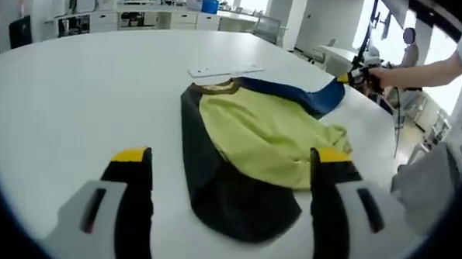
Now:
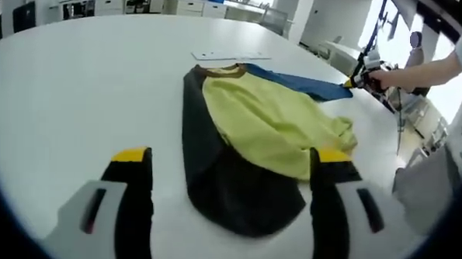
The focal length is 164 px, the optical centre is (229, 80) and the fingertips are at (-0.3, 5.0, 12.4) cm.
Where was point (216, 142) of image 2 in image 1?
[214, 158]
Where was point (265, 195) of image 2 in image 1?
[262, 204]
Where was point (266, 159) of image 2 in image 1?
[262, 172]
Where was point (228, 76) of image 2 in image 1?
[223, 92]
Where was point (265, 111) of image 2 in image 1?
[259, 125]
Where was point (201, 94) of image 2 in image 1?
[198, 111]
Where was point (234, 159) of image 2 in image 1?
[232, 173]
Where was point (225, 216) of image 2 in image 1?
[226, 224]
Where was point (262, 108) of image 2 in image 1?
[256, 122]
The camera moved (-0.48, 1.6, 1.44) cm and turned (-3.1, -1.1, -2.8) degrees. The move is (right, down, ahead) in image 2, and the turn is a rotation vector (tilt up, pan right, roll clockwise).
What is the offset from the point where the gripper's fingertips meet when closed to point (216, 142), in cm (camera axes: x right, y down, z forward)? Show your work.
Same point in image 1: (214, 158)
Lens distortion: small
With the camera's turn undone = (214, 158) rotated by (3.1, 1.1, 2.8) degrees = (214, 147)
Shift in y = 147 - 142 = 5 px, too small to triangulate
Estimated depth ~ 20.0 cm
Right of the camera ~ -1.7 cm
Down from the camera ~ 8.0 cm
From the fingertips = (right, down, depth) - fingertips = (-1.7, 8.0, 20.0) - (-0.3, 5.0, 12.4) = (-1.4, 3.0, 7.6) cm
Between the fingers? no
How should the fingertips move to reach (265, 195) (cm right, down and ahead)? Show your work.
Same point in image 1: (262, 204)
Lens distortion: too large to triangulate
Estimated depth ~ 15.4 cm
Right of the camera ~ 4.3 cm
Down from the camera ~ 13.5 cm
From the fingertips = (right, down, depth) - fingertips = (4.3, 13.5, 15.4) - (-0.3, 5.0, 12.4) = (4.6, 8.5, 3.0) cm
Between the fingers? no
